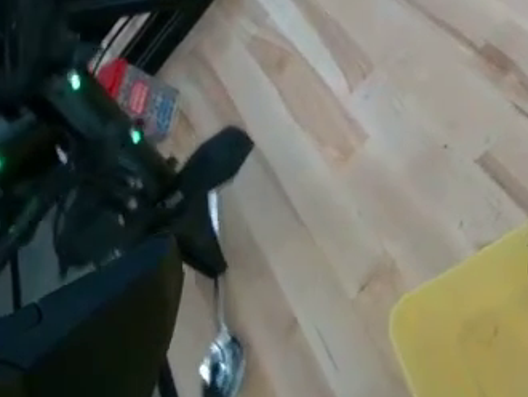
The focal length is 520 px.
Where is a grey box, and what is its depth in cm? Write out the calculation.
Pixel: (140, 98)
Edge pixels: (113, 59), (172, 125)
Size in the image = √((172 - 113)² + (125 - 59)²) = 89 px
True size ≈ 9.4 cm
Depth = focal length × true size / size in the image = 520 × 9.4 / 89 = 54.9 cm
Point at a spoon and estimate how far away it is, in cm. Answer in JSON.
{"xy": [223, 362], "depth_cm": 41.9}
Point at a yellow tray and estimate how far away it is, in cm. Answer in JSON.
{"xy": [500, 354], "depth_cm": 30.1}
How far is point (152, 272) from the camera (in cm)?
9.0
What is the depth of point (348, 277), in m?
0.383
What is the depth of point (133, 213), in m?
0.358
